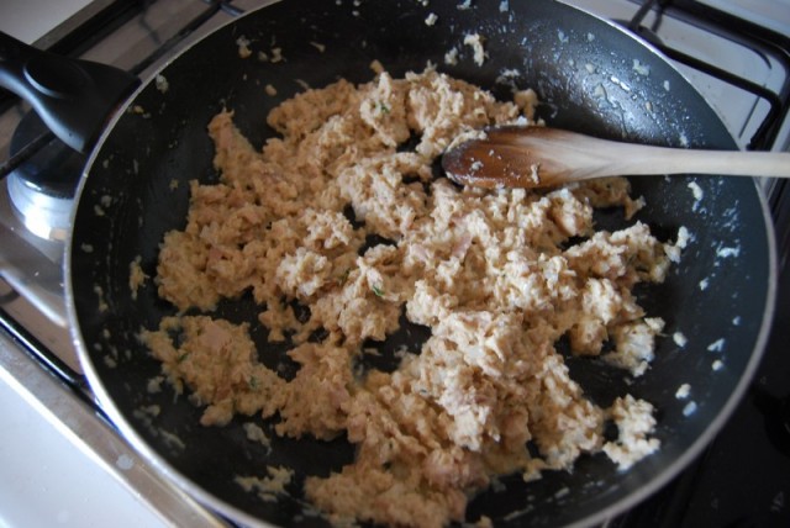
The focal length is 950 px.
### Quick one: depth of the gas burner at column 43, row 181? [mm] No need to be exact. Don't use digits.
Four hundred forty-three millimetres

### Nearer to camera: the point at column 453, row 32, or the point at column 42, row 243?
The point at column 42, row 243

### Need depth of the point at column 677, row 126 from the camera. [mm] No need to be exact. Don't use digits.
Four hundred seventy-three millimetres

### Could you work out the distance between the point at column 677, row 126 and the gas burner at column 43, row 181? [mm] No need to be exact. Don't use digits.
Three hundred seven millimetres

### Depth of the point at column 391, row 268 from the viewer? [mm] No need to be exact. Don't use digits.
Four hundred sixty-five millimetres

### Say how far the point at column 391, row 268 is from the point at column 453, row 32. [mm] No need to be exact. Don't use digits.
One hundred fifty-one millimetres

